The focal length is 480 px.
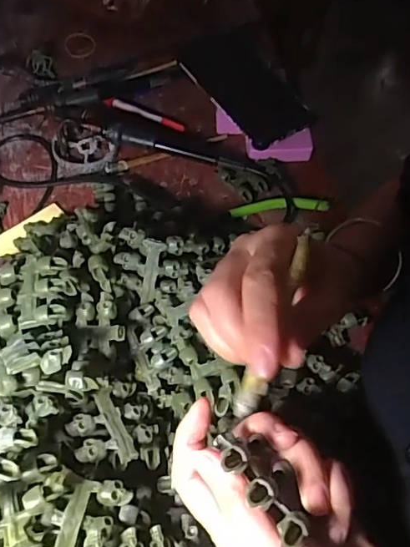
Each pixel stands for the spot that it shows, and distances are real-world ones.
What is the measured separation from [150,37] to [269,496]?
597 millimetres

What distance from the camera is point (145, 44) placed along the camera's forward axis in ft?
2.089

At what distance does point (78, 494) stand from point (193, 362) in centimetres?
11.8

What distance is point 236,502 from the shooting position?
0.793 ft

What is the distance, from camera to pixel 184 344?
1.172 feet

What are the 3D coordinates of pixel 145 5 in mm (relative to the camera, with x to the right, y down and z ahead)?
(-77, -347, 621)

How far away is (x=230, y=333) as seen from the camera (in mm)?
252

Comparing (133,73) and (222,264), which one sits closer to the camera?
(222,264)

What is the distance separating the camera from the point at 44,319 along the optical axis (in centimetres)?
33.3

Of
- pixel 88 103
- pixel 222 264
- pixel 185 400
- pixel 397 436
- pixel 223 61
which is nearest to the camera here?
pixel 222 264

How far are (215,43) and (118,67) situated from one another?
0.171 metres

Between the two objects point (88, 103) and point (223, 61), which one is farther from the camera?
point (223, 61)

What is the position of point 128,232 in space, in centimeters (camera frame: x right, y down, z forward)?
(-5.9, -3.1, 36.8)

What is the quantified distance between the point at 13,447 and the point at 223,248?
9.04 inches

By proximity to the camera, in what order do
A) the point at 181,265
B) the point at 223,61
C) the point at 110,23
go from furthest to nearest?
the point at 223,61
the point at 110,23
the point at 181,265

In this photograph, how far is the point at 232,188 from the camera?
50.3cm

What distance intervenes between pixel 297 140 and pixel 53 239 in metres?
0.267

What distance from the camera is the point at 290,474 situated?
25.7 cm

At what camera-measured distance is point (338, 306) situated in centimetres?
26.9

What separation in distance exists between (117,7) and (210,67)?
0.553 feet

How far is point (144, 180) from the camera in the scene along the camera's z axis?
1.676ft

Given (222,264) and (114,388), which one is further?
(114,388)

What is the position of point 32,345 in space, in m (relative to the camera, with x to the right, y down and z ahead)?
(-0.114, 0.047, 0.317)
